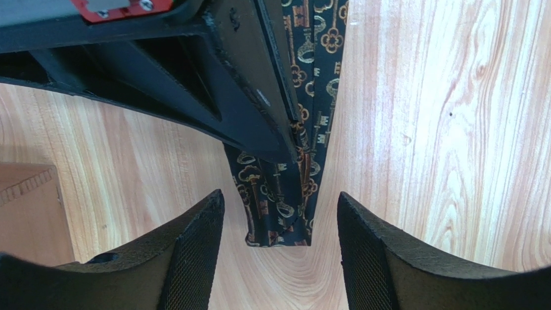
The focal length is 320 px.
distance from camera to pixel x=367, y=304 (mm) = 94
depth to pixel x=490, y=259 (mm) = 188
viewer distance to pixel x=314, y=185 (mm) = 172
